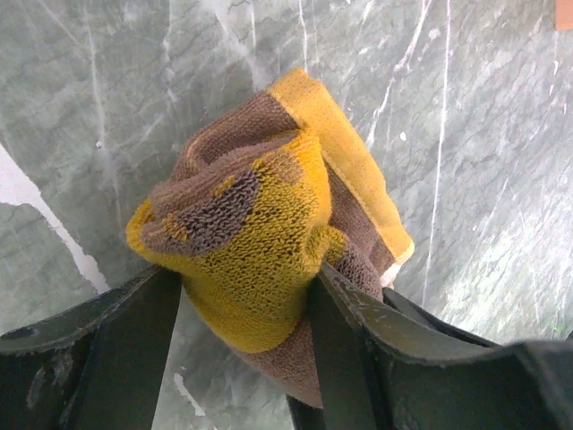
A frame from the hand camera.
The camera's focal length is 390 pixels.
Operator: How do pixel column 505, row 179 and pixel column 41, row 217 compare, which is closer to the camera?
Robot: pixel column 41, row 217
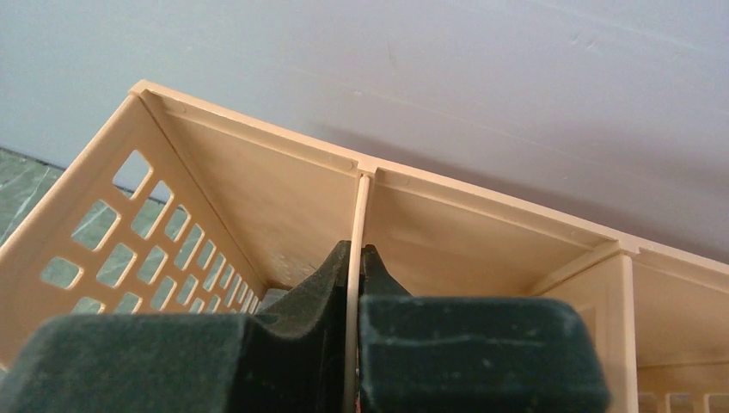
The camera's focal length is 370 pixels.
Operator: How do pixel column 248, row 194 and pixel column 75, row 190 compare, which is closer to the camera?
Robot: pixel column 75, row 190
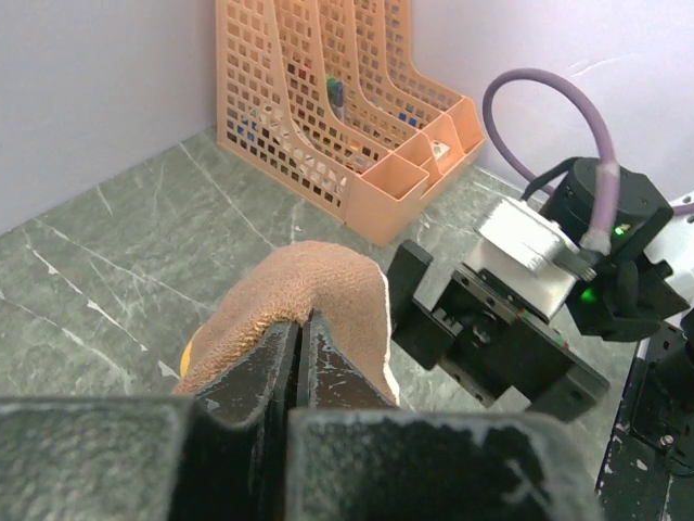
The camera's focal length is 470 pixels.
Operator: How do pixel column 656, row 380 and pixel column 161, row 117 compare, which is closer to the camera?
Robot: pixel column 656, row 380
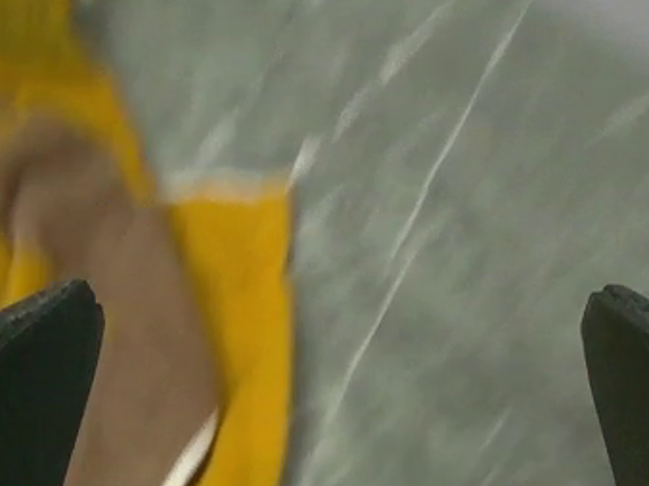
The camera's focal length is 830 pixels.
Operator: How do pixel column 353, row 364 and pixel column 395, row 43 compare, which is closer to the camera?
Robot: pixel column 353, row 364
